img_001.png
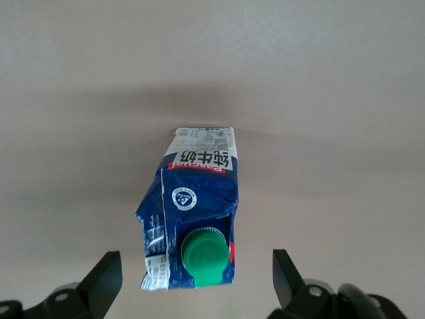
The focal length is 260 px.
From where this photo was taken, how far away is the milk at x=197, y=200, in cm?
17.5
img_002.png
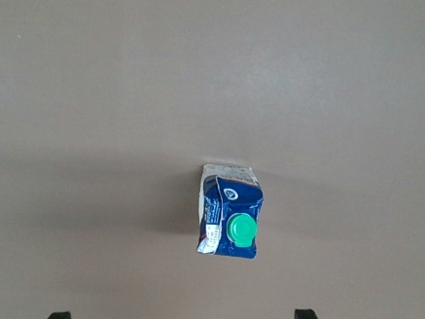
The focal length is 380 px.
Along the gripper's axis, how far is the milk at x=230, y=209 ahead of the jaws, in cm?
24.1
